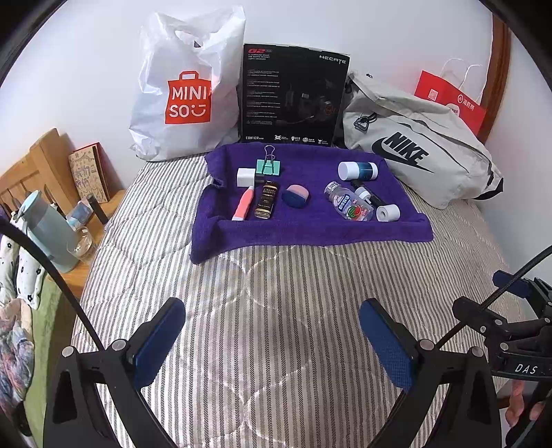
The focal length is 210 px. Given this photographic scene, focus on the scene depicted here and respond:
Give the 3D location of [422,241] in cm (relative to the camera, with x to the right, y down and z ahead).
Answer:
(25.9, 0.3, 30.3)

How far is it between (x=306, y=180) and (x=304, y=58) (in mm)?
255

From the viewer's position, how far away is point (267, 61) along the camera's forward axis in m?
0.301

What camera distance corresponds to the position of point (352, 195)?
0.984ft

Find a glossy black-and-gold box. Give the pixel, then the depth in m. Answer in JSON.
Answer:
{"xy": [266, 200], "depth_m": 0.317}

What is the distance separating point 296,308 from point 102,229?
2.042ft

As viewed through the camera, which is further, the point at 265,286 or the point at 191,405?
the point at 265,286

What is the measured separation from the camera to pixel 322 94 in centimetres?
35.9

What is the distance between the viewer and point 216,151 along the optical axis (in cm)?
36.3

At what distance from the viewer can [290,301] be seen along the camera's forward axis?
0.239 m

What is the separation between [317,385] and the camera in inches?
7.04

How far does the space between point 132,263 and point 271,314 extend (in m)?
0.207

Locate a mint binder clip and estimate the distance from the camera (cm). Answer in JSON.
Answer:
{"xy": [268, 166], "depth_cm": 36.6}

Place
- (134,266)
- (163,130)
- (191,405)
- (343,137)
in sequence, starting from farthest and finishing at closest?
(343,137), (163,130), (134,266), (191,405)

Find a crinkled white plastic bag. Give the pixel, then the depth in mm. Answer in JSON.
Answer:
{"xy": [186, 86], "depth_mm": 275}

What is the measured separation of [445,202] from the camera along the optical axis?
347mm

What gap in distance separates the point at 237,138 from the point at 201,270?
325 millimetres

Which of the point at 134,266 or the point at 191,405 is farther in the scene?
the point at 134,266

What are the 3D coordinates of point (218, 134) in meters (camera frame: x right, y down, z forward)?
(-0.113, -0.216, 0.388)

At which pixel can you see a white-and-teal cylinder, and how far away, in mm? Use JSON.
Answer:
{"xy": [358, 171], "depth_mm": 359}

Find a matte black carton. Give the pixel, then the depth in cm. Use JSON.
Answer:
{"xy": [293, 97], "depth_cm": 36.5}

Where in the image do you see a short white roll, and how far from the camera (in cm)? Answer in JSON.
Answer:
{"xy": [387, 212], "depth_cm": 29.9}

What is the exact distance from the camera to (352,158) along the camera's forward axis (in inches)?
15.77
